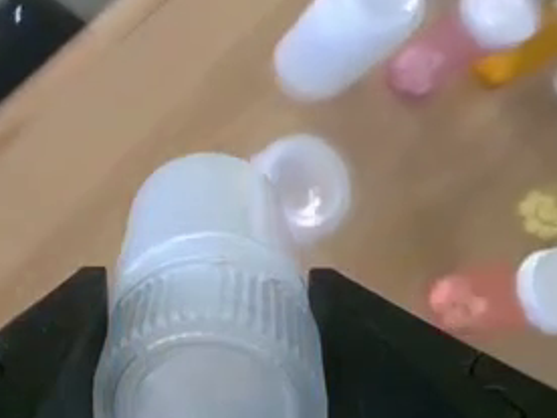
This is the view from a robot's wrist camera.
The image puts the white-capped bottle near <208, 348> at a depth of 8.7 centimetres.
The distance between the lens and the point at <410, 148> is 29.1 centimetres.
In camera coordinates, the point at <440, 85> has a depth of 30.4 centimetres.
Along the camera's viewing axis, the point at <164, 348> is 8.6 centimetres out.
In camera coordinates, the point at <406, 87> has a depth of 29.6 centimetres.
